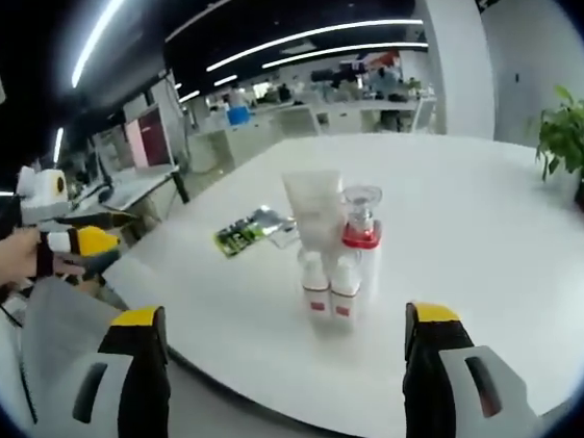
[request] How far is the pump bottle @ column 361, row 233 to the spot at pixel column 330, row 231? (Unit: centimeters) Just the number.
[reply] 3.8
[request] What's the camera's distance to the pump bottle @ column 361, row 233? (Unit: centimeters) Just the number.
[reply] 20.4
[request] For this photo, is the spot at pixel column 402, row 257 or the spot at pixel column 413, row 55 closer to the camera?
[reply] spot at pixel column 402, row 257
[request] Give me the range from the camera to the spot at pixel column 157, row 238. (Unit: centimeters) Just the number.
[reply] 55.8
